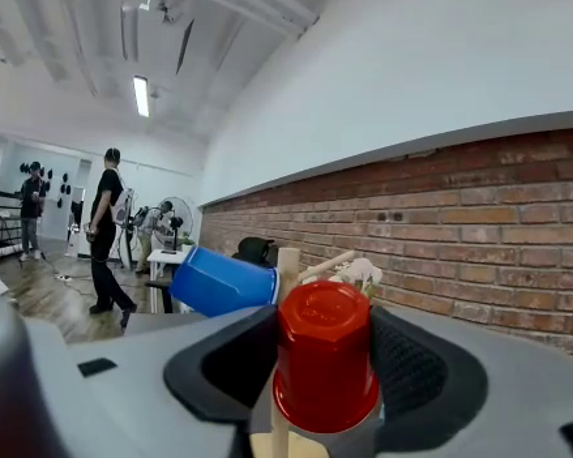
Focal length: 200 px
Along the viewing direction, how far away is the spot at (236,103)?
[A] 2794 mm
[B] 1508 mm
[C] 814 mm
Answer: A
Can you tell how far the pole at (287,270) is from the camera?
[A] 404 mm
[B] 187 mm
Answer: B
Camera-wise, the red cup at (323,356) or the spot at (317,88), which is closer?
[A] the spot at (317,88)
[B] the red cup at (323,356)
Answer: B
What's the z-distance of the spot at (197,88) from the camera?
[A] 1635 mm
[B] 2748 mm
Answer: B
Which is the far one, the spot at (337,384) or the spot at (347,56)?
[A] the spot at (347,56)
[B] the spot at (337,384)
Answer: A
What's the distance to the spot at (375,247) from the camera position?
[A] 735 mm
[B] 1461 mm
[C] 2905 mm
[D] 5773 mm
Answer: A
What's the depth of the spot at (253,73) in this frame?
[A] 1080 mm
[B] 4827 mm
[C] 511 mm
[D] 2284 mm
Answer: D
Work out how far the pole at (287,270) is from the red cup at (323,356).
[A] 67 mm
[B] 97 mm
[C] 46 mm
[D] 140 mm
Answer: B
